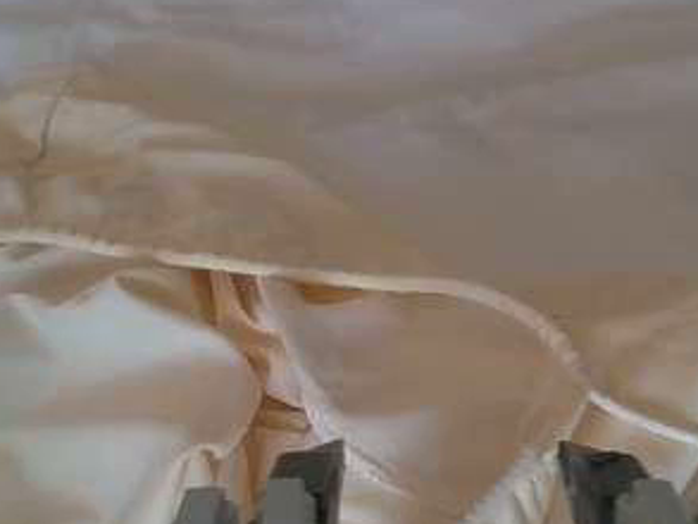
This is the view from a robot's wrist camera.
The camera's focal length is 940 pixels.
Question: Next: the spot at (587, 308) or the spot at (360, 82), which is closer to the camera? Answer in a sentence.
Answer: The spot at (587, 308) is nearer the lens.

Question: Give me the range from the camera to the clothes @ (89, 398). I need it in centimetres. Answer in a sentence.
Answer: It's about 34.7cm away.

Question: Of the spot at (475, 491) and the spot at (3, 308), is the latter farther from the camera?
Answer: yes

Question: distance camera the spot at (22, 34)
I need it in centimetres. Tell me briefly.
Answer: Somewhere near 60.5cm.

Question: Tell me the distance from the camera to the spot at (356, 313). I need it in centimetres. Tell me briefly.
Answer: Close to 35.3cm.

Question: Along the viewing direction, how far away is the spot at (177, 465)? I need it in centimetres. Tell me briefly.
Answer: 30.5cm or so.

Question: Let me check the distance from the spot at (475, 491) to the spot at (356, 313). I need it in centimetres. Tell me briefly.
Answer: Roughly 9.2cm.

